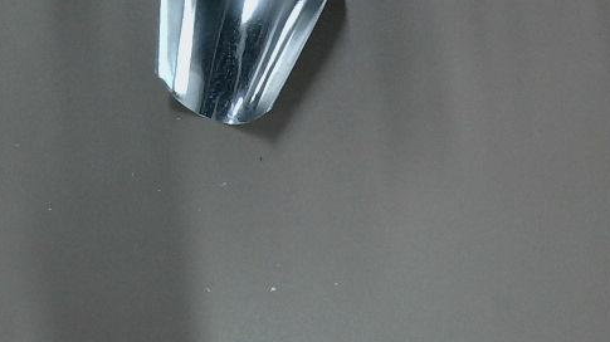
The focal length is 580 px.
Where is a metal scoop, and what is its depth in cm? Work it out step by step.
Location: (243, 10)
Endpoints: (158, 10), (316, 19)
Size in the image = √((316 - 158)² + (19 - 10)²) = 158 px
Physical size ≈ 8.9 cm
Distance from the camera = focal length · physical size / size in the image = 580 · 8.9 / 158 = 32.7 cm
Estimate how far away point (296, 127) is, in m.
0.350
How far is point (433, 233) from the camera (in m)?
0.351
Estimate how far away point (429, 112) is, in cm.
35.0
